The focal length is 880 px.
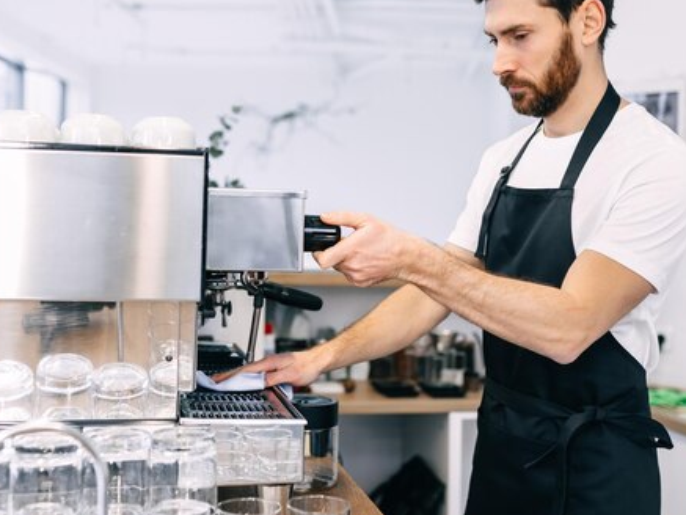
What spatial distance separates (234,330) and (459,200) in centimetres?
699

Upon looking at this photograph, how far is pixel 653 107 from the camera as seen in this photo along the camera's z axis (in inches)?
128

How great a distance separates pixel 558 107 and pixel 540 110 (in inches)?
1.3

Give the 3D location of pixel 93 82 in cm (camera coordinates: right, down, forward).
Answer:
(-279, -196, 974)

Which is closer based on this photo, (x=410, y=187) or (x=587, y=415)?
(x=587, y=415)

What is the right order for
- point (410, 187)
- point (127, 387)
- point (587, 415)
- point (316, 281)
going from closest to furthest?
point (127, 387) < point (587, 415) < point (316, 281) < point (410, 187)

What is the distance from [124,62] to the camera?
9.59m

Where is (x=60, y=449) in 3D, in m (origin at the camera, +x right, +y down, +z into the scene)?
(-0.33, 0.22, 1.02)

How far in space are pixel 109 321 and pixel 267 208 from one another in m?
0.26

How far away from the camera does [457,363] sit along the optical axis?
3301mm

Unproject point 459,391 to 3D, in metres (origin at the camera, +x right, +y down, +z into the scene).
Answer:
(0.42, 0.48, 3.19)

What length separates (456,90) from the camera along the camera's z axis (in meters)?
9.33

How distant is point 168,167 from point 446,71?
850 centimetres

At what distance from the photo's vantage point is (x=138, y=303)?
1.18 meters

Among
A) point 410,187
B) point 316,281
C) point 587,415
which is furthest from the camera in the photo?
point 410,187

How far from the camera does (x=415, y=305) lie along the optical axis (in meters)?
1.86

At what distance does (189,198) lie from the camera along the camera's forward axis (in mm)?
1122

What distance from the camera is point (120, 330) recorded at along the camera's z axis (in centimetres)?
119

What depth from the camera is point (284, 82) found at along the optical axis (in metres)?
9.48

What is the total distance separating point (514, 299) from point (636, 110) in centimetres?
49

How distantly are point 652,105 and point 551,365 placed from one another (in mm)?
1984

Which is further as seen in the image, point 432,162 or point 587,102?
point 432,162
